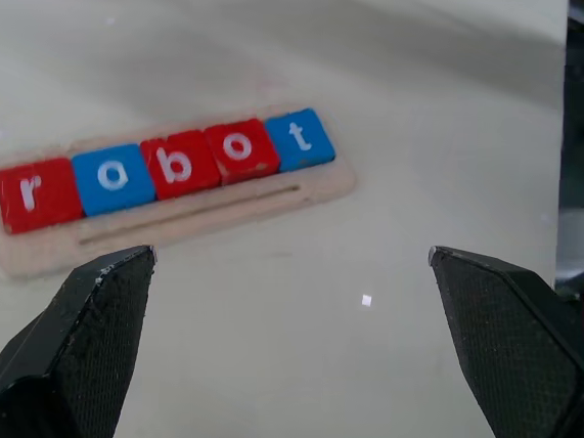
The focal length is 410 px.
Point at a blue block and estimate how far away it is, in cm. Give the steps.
Position in the image: (115, 182)
Endpoints: (78, 187), (147, 170)
Apparent size = √((147 − 78)² + (187 − 170)²) = 71 px
Real size ≈ 2.9 cm
Depth = focal length × real size ÷ apparent size = 410 × 2.9 ÷ 71 = 16.7 cm
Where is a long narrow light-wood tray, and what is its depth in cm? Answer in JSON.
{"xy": [160, 223], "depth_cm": 17.4}
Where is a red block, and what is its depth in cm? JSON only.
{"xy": [37, 192], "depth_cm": 16.4}
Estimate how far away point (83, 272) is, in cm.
7.4
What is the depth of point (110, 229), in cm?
16.7
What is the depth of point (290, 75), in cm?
22.5
